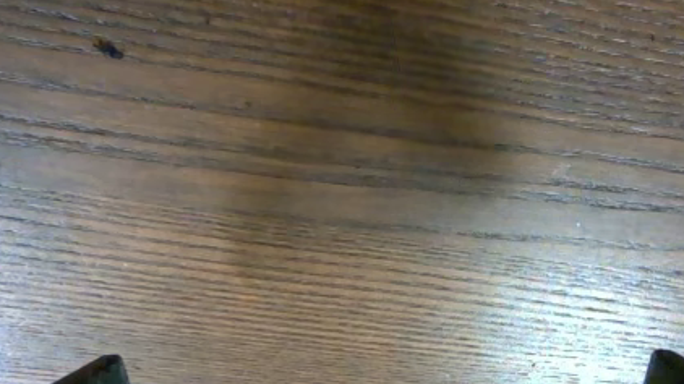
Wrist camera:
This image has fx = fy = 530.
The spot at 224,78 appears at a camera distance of 11 centimeters.
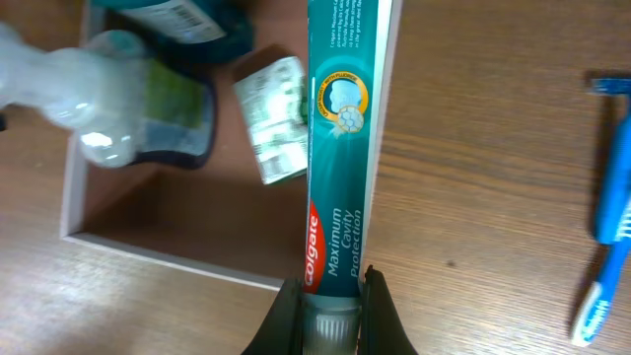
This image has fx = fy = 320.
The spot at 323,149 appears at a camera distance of 7 centimeters.
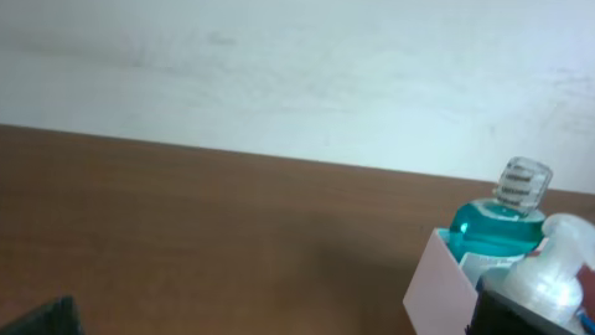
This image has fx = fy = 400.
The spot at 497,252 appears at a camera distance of 33 centimeters.
